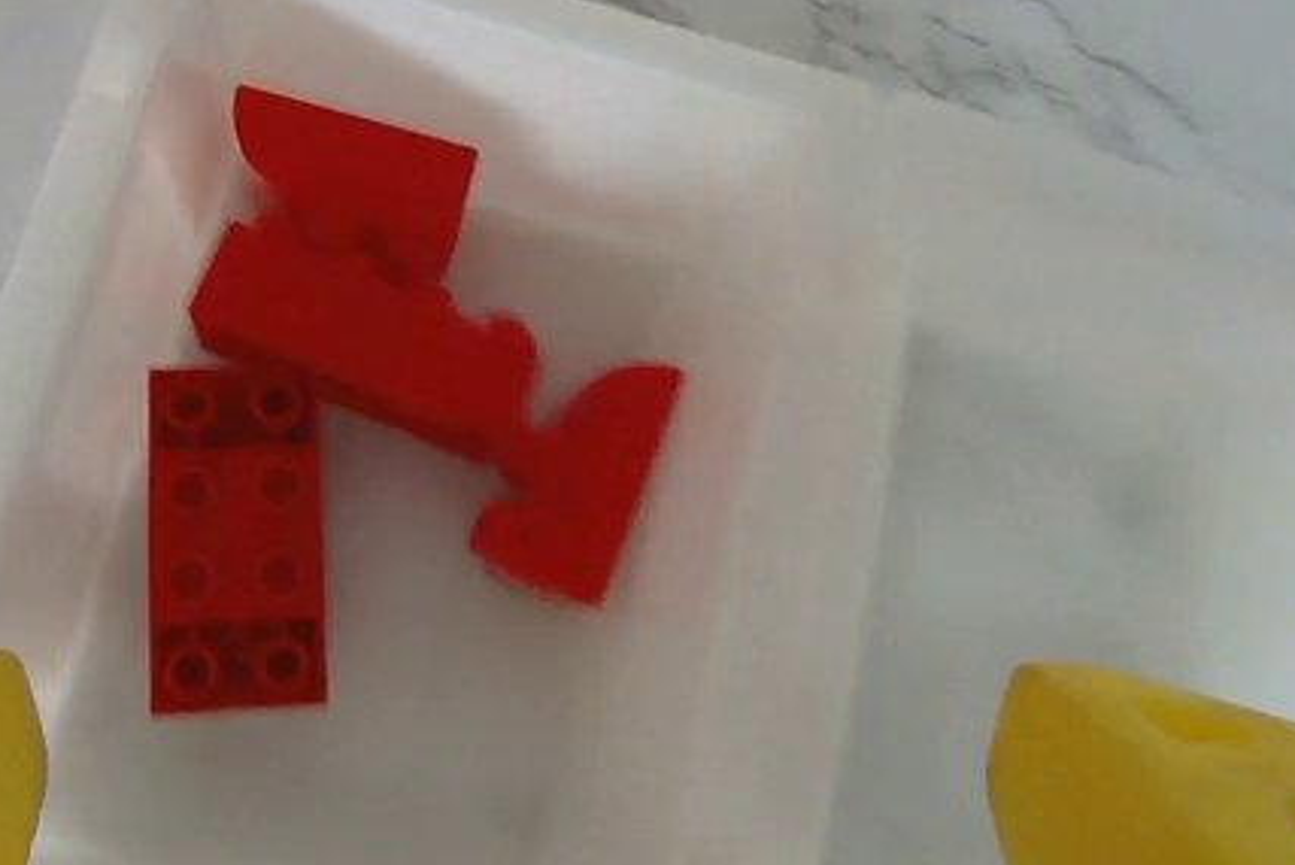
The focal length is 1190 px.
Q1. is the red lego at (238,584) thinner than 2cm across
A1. no

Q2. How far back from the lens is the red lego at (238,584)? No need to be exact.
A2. 22cm

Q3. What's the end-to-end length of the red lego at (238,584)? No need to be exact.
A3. 6cm

